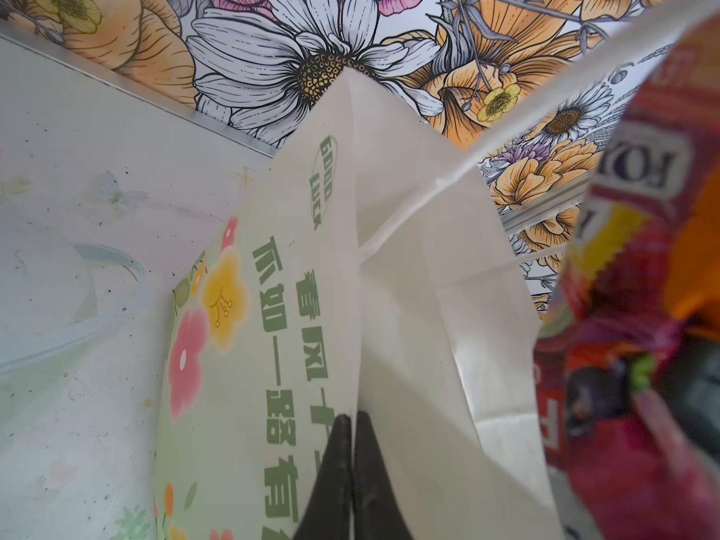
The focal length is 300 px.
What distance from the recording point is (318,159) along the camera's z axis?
11.9 cm

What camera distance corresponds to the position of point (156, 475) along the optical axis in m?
0.232

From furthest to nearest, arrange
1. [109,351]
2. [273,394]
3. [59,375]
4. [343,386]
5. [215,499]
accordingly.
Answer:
[109,351] → [59,375] → [215,499] → [273,394] → [343,386]

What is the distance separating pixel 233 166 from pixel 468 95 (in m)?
0.351

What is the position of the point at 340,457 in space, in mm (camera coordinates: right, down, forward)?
(-5, 43, 75)

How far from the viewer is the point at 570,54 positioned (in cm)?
41.4

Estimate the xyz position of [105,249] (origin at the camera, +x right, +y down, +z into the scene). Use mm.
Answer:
(-234, -18, 272)

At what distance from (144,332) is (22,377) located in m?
0.076

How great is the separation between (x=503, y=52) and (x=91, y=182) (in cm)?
50.1

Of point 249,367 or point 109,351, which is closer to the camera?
point 249,367

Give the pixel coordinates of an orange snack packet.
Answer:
(689, 262)

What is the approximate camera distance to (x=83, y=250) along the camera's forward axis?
26.1 centimetres

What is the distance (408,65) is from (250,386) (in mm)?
413

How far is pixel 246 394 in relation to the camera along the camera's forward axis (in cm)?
13.4

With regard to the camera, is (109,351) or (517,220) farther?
(517,220)

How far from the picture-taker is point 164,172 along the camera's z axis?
0.334 metres

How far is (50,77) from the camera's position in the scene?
0.950 feet

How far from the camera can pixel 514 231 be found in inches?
30.44
